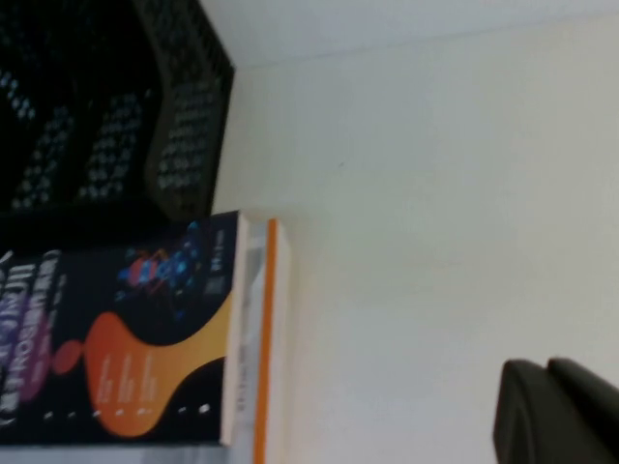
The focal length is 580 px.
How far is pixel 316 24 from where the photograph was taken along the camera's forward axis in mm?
598

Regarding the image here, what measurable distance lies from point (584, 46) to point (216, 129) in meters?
0.35

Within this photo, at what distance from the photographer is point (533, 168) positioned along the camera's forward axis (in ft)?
1.54

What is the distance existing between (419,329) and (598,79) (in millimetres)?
283

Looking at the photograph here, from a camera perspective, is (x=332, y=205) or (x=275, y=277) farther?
(x=332, y=205)

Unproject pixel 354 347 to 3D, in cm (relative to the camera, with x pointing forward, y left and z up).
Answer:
(41.7, -3.4, -7.3)

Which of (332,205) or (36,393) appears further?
(332,205)

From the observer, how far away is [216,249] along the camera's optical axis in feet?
1.41

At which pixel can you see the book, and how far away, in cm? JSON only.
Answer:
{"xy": [125, 338], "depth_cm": 40.7}

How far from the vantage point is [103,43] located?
612mm

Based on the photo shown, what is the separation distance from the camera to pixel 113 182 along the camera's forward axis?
1.855 ft

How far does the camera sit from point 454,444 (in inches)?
14.33

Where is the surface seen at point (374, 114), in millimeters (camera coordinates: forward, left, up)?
(552, -63, 123)

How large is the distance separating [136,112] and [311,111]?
0.626 ft

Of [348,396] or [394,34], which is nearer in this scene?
[348,396]

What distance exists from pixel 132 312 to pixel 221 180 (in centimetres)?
17.6

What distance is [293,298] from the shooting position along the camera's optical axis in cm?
45.4

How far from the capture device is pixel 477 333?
0.40 m
